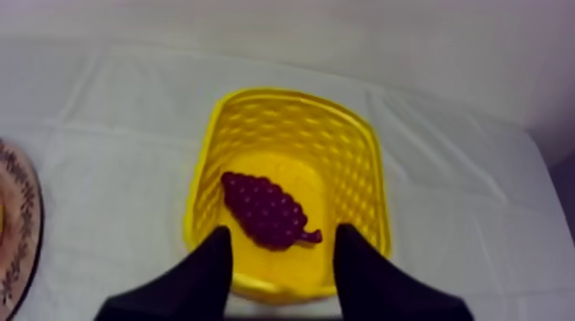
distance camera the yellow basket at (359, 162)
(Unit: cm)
Approx. 37.3 cm
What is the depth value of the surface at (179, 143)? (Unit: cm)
Approx. 40.6 cm
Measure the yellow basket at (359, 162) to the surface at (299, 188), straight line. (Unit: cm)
Approx. 8.5 cm
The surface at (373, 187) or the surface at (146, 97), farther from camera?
The surface at (146, 97)
